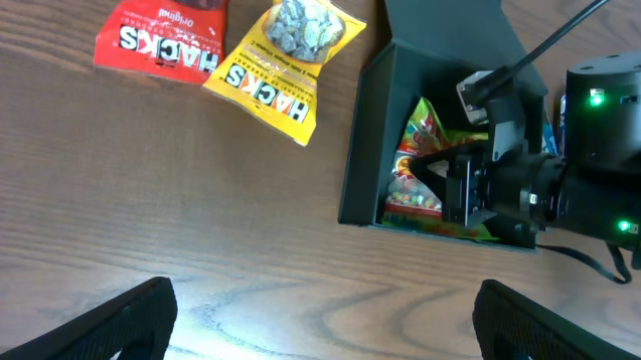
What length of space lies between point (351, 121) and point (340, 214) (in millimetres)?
110

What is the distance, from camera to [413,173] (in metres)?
0.363

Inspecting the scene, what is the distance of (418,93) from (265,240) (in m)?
0.253

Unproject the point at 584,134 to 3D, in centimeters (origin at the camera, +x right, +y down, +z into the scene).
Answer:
(16.2, -2.8, 19.7)

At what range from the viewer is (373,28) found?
0.403 metres

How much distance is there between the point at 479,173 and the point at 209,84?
258 mm

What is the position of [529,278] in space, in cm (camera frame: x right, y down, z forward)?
(28.1, 13.2, 43.3)

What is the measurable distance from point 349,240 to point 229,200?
137mm

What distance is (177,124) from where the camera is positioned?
327 millimetres

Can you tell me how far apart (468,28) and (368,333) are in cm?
37.1

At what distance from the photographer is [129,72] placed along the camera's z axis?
31.8 centimetres

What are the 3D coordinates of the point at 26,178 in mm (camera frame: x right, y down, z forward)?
(-259, -1, 286)

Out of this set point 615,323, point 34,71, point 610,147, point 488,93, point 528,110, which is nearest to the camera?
point 610,147

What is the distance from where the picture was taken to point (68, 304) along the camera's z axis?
0.938ft

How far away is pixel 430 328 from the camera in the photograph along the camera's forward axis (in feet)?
1.257

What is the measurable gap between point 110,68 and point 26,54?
6.6 cm

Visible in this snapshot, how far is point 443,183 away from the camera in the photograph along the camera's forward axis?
0.330 m

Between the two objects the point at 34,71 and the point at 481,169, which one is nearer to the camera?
the point at 481,169

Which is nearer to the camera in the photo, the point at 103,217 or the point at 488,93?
the point at 488,93

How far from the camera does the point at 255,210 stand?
1.114 feet

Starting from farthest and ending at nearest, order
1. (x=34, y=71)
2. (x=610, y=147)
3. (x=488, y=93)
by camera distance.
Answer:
1. (x=34, y=71)
2. (x=488, y=93)
3. (x=610, y=147)

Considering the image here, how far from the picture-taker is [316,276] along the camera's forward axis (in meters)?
0.351
